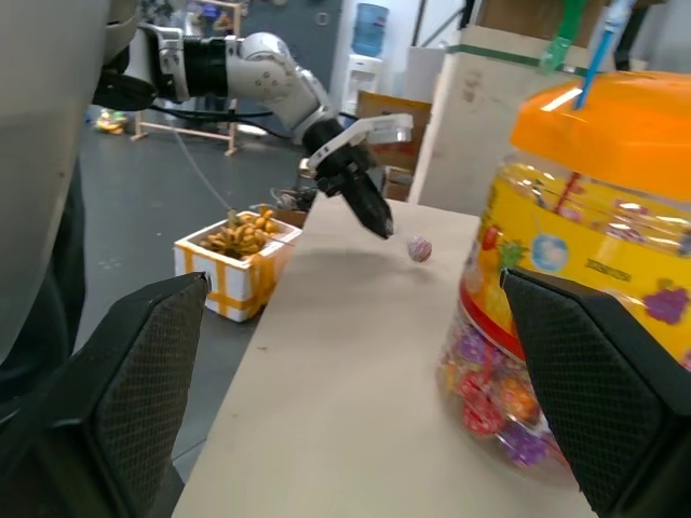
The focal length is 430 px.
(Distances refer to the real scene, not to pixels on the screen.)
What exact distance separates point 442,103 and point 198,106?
0.714m

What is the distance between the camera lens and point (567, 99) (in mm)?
192

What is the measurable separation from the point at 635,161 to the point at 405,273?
0.274 m

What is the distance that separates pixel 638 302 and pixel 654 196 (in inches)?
1.74

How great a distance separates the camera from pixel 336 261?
426mm

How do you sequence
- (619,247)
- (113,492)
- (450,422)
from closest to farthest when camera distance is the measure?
(113,492), (619,247), (450,422)

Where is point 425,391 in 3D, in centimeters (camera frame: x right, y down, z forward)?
(5.9, 9.0, 28.7)

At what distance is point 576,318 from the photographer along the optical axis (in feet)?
0.243

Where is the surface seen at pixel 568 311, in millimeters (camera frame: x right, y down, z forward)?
(42, 10, 76)

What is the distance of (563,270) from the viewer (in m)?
0.189

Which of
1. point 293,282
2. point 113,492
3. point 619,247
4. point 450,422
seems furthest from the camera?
point 293,282

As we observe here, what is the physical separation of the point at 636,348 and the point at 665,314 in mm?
143

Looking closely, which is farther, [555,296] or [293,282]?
[293,282]

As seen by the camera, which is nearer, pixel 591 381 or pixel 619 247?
pixel 591 381

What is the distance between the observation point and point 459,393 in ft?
0.855

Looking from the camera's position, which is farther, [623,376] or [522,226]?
[522,226]

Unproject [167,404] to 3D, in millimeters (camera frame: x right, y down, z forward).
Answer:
(-31, 26, 75)

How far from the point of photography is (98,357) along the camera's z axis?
64 mm

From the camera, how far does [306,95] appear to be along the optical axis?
1.389 ft

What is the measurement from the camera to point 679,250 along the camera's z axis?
0.166 metres

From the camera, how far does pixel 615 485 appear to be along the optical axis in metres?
0.064

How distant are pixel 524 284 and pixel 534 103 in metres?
0.147

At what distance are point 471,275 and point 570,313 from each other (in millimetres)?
170
